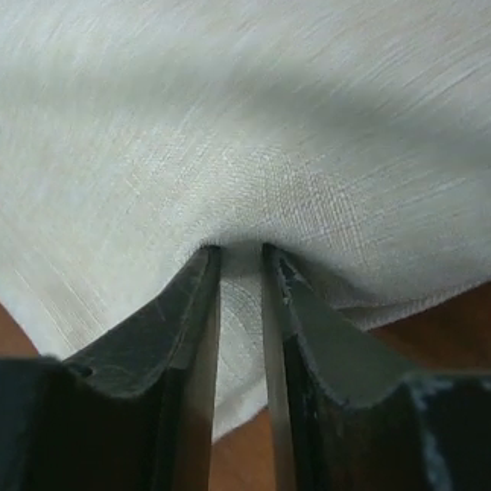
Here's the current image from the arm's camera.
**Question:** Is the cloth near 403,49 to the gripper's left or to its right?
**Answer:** right

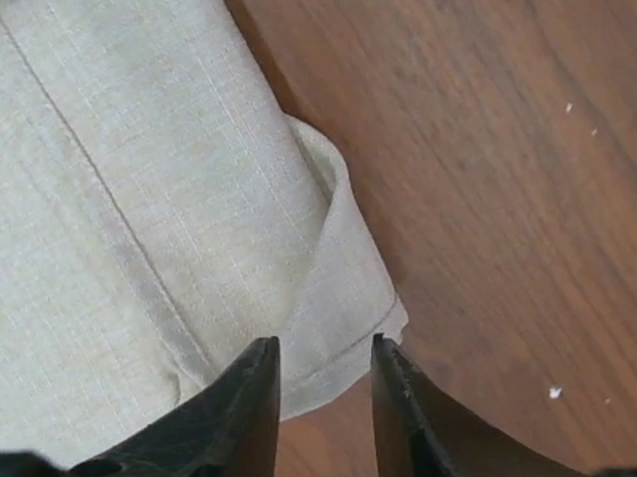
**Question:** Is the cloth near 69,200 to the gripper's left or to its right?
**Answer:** left

